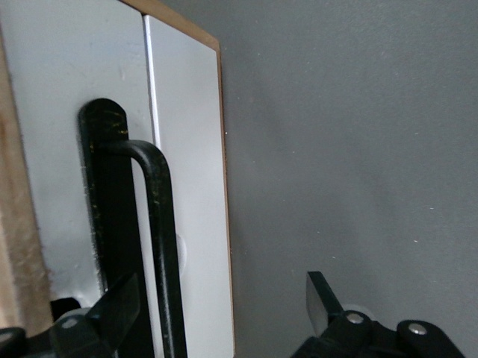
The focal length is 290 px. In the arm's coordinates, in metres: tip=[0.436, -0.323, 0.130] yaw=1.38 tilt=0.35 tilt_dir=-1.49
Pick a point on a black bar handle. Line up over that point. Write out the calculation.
Black bar handle: at (158, 239)
Going straight down, the gripper lands at: (276, 219)
Error right in the picture ≈ -0.022 m
Error up in the picture ≈ 0.039 m, ignoring height (the point only appears below the landing spot because of the viewpoint)
Picture right, in the arm's axes = (cos(yaw), sin(yaw)) = (cos(1.38), sin(1.38)) = (0.190, 0.982)
Picture up, in the arm's axes = (-sin(yaw), cos(yaw)) = (-0.982, 0.190)
Move = error right × picture right + error up × picture up = -0.022 × (0.190, 0.982) + 0.039 × (-0.982, 0.190) = (-0.042, -0.014) m
Goal = tip + move = (0.436, -0.323) + (-0.042, -0.014) = (0.394, -0.337) m
Length of the move = √((-0.042)² + (-0.014)²) = 0.044 m
Lined up before moving (within 0.02 m)? 0.044 ≥ 0.02, so no
